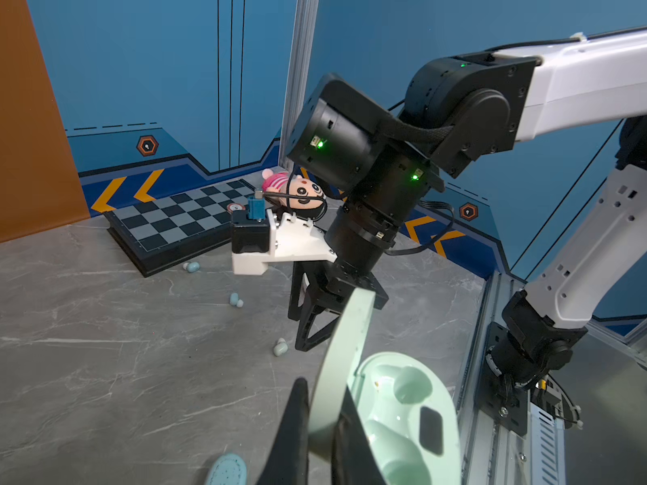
### Any idea how far the spot at (x=193, y=326) is from the spot at (x=514, y=108), in cm?
44.9 cm.

### Give an estimate of the distance between the spot at (x=171, y=325) and the spot at (x=545, y=450). (Unit: cm)
56.2 cm.

### If you stretched a string from the spot at (x=231, y=292) straight to the spot at (x=624, y=141), how long would it be, in cm?
54.9 cm.

### What's the camera depth reading for the spot at (x=514, y=108), in cm?
19.2 cm.

### how far away is the spot at (x=171, y=325) from the camera in this shot
(Unit: cm)
40.6 cm.

### Relative to the camera, is the spot at (x=231, y=292) farther off than the spot at (x=624, y=141)? Return a boolean.
True

### Judging by depth only, is the spot at (x=545, y=450) nearer to the viewer than the spot at (x=360, y=403)? Return a boolean.
False

### the depth at the spot at (x=193, y=326), in cm?
41.1 cm.

